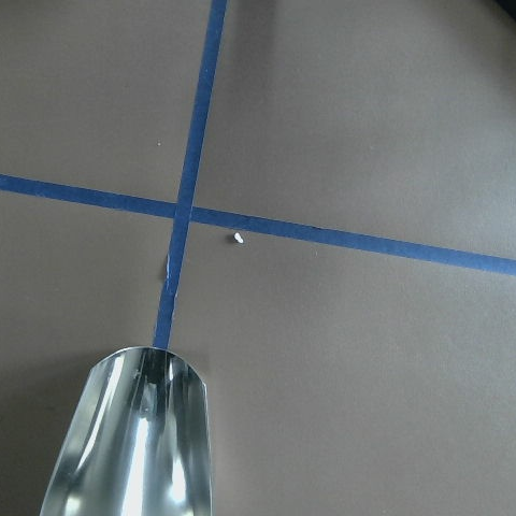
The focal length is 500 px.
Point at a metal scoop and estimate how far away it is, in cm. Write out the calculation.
Pixel: (132, 459)
Opposite edges: (68, 431), (206, 431)
Size in pixels = 206 - 68 = 138 px
Actual size ≈ 8.2 cm
Distance from the camera = focal length * actual size / size in pixels = 500 * 8.2 / 138 = 29.7 cm
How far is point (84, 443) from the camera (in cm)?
29.1
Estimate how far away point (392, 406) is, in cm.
32.1
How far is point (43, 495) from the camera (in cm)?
31.5
